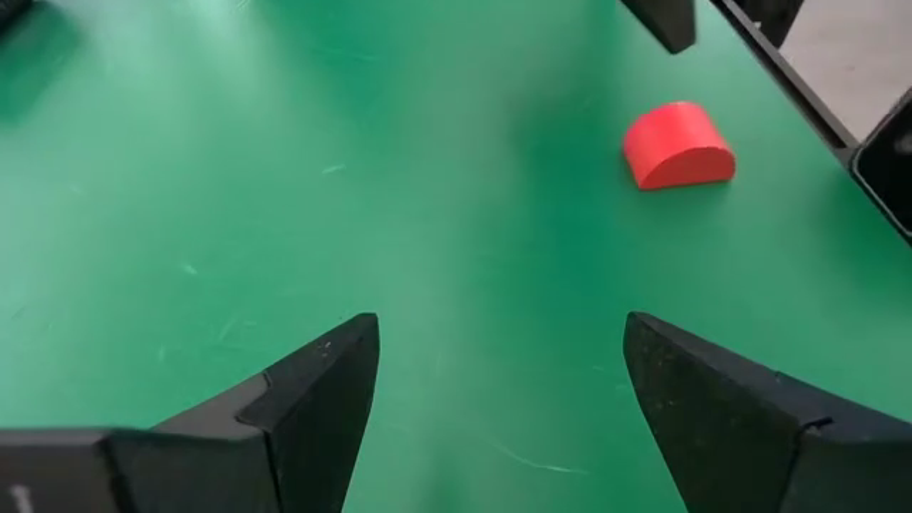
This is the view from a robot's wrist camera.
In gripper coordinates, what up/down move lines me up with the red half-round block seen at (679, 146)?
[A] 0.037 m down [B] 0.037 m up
B
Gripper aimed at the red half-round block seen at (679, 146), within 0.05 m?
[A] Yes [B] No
B
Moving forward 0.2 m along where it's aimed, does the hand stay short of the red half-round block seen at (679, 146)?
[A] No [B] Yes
A
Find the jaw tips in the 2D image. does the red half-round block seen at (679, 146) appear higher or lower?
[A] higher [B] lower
A
